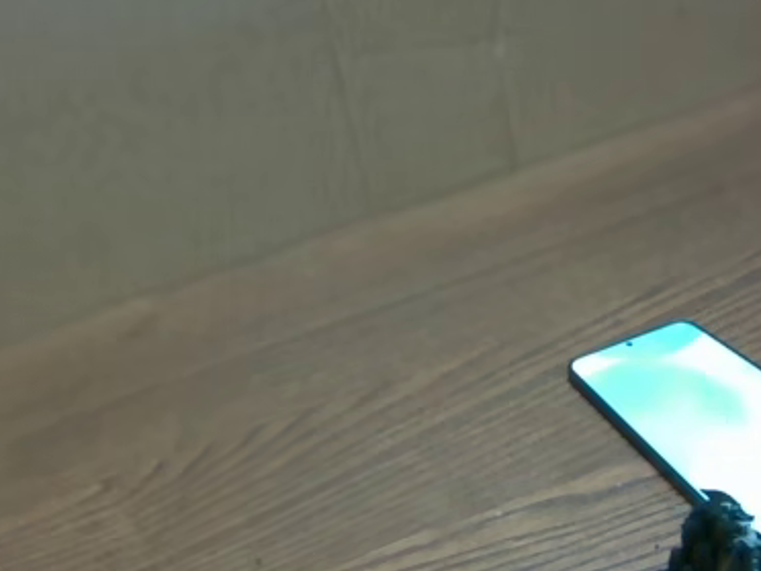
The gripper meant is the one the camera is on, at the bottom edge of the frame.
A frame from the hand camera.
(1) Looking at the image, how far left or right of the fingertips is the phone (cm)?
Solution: From here, 18.5 cm right.
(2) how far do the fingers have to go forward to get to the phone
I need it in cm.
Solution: 17.2 cm in the pointing direction.
